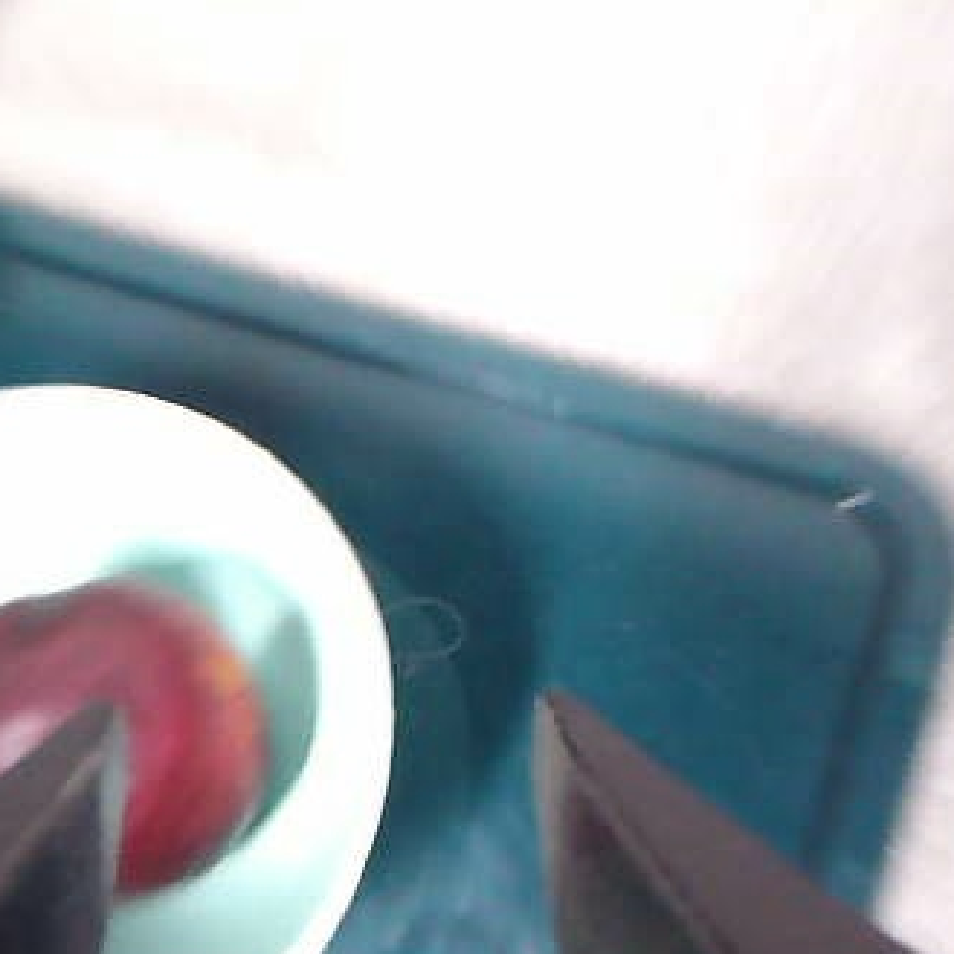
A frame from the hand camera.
In the left-right direction, how far is the dark tray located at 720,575 from the fingers? Just about 79 millimeters right.
If the hand keeps moving straight where it points, how far until the fingertips are level with the dark tray? 129 millimeters from the fingertips.
Advance the TCP 200 millimeters along its approach direction: would it remain short of the plum located at 114,642? No
Work out how far left or right the plum located at 114,642 is from the claw. 37 millimeters left to line up with the plum located at 114,642.
